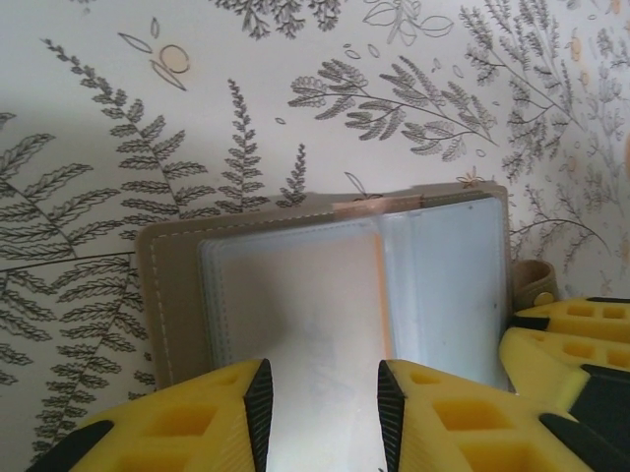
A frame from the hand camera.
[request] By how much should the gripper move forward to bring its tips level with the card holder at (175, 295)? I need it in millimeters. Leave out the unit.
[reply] 14
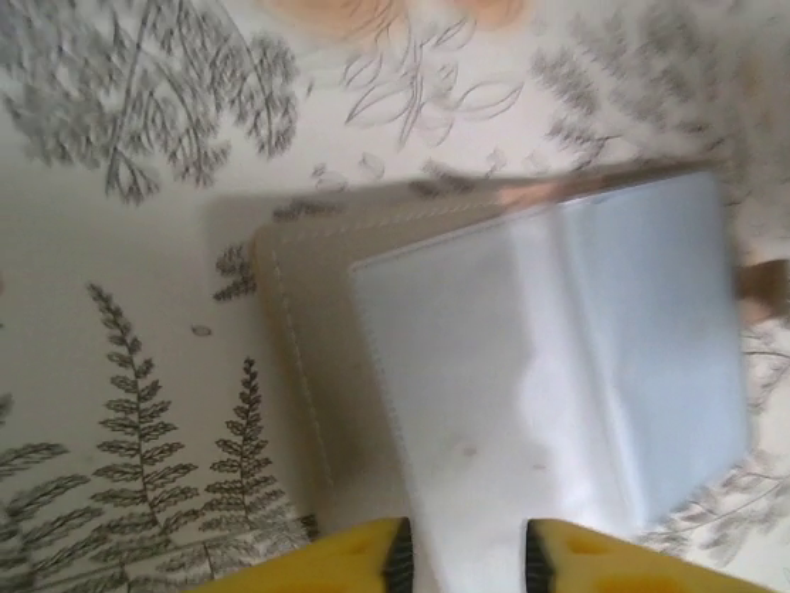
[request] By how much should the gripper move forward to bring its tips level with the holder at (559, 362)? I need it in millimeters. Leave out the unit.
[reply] 53
